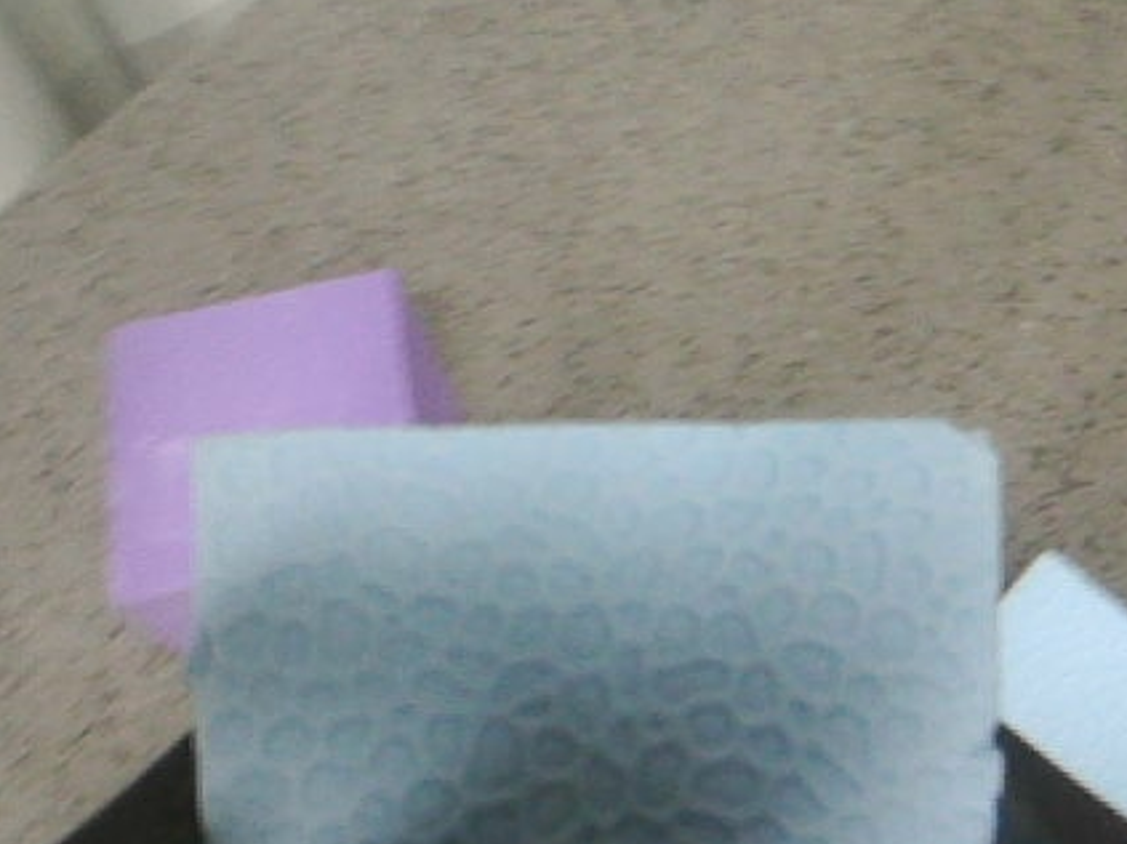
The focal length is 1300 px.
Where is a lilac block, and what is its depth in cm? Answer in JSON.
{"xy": [337, 352], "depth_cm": 25.5}
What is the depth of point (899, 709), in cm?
9.2
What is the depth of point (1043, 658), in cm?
21.1
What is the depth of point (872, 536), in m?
0.093
